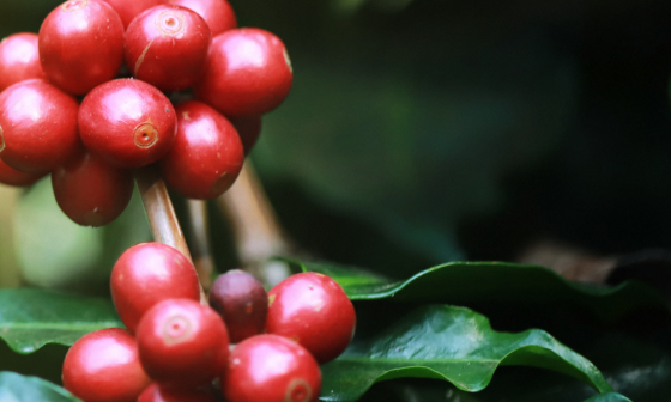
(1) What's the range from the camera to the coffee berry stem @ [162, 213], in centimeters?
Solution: 13.5 cm
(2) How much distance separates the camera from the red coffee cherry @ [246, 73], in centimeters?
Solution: 14.0 cm
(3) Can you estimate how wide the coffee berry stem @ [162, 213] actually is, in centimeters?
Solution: 0.4 cm
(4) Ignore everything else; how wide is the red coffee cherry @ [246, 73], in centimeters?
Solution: 1.4 cm
